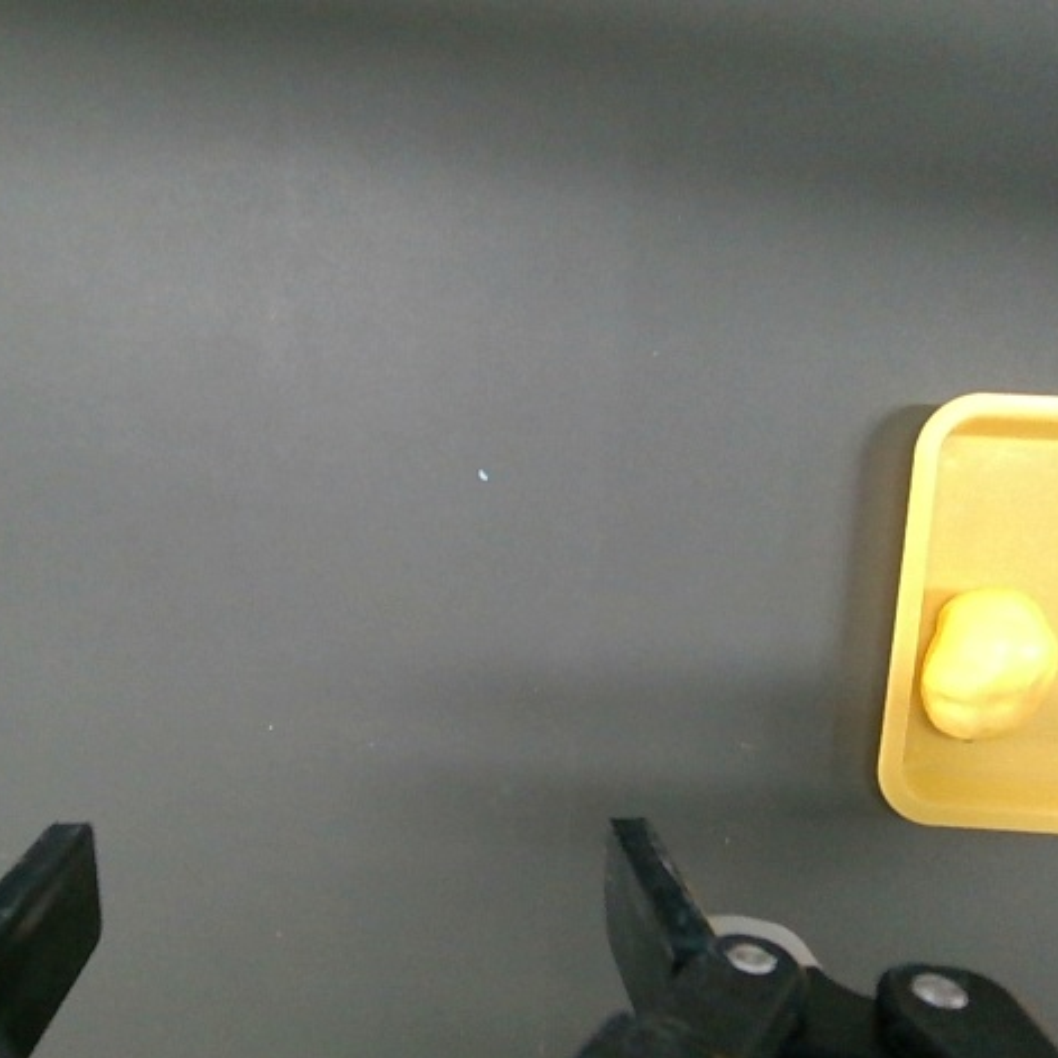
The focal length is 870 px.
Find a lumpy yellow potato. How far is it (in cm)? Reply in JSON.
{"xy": [989, 663], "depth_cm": 49.6}
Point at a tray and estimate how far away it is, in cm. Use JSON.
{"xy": [1034, 517], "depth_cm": 53.4}
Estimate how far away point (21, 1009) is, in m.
0.12
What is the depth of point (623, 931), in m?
0.14
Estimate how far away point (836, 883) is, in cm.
56.9
